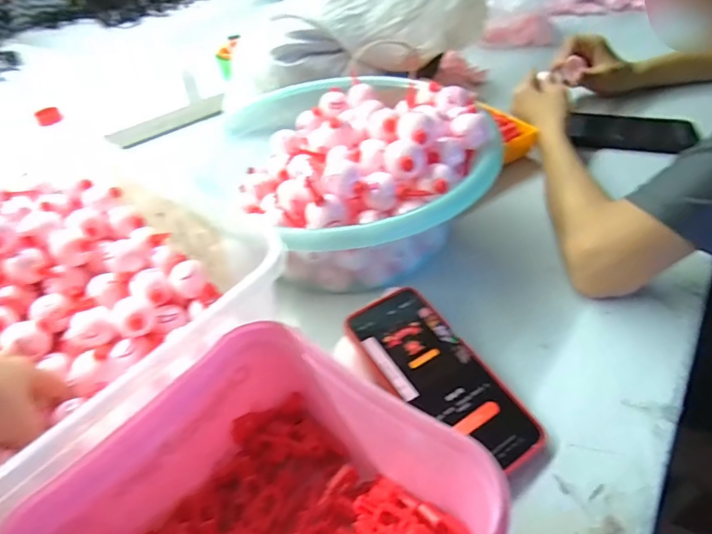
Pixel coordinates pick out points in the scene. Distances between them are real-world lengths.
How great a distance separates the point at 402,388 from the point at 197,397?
147mm

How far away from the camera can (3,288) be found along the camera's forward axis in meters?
0.416

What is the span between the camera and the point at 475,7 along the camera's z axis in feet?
2.222

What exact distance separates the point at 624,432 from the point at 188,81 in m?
0.776

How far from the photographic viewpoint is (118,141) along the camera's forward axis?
2.390 ft

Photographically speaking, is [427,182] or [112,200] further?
[112,200]

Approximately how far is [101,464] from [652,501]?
34.1cm

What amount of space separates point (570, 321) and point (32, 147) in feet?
3.738

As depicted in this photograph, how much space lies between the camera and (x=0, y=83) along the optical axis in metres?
1.077

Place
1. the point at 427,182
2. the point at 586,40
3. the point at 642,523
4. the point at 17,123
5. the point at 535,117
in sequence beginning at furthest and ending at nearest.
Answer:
the point at 17,123 > the point at 586,40 > the point at 535,117 > the point at 427,182 > the point at 642,523

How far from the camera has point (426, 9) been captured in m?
0.670

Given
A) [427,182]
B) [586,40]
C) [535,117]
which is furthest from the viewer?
[586,40]

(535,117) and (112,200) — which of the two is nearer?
(112,200)

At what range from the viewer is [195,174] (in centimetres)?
74.6

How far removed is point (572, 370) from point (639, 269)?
0.343ft

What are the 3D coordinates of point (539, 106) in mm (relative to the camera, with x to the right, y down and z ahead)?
(238, -208, 606)

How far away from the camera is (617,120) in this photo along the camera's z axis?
2.094ft

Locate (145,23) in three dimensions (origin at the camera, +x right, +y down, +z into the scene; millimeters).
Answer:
(-601, -696, 1331)

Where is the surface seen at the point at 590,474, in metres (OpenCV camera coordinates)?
(0.163, 0.144, 0.323)

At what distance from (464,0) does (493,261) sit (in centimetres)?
41.5

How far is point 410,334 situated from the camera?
15.09 inches

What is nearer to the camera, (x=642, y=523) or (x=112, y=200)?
(x=642, y=523)

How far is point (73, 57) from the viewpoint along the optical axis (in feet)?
3.907
